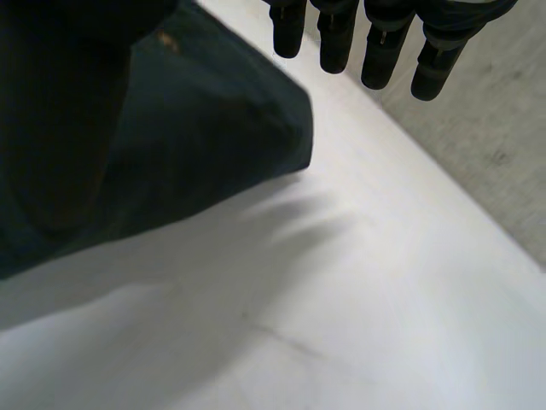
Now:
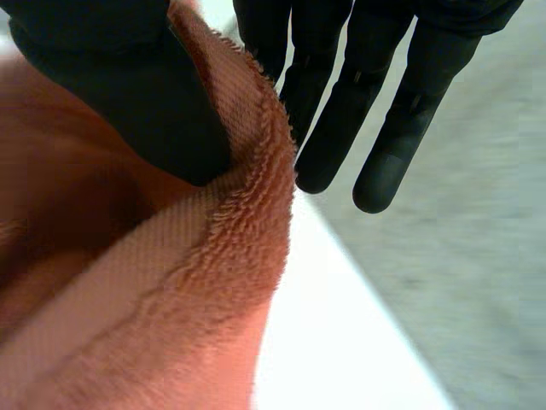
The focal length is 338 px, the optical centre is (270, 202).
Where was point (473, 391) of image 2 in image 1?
out of view
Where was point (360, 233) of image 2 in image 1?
[429, 112]
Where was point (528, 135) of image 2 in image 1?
out of view
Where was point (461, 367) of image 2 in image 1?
out of view
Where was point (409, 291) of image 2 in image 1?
[500, 169]
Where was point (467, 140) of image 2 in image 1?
out of view
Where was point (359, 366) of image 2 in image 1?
[443, 248]
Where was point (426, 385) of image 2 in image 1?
[530, 270]
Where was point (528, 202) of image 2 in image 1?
out of view
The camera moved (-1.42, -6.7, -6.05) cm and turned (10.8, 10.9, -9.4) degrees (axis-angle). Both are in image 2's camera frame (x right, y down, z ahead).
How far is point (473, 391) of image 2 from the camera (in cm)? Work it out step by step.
Match in image 1: out of view, so can't triangulate
Depth: about 57.5 cm
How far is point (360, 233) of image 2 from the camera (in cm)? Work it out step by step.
Match in image 1: (429, 112)
Lens distortion: small
Without the rotation = (429, 112) rotated by (-10.8, -10.9, 9.4) degrees = (360, 201)
Disparity in y = 201 - 233 = -32 px
Pixels from centre = 201 - 202 = -1 px
Depth = (focal length * move down - pixels from centre * move ahead) / disparity = (338 * (-6.7) - (-1) * (-6.05)) / (-32) = (-2264.6 - 6.05) / (-32) = -2270.65 / (-32) = 71.0 cm
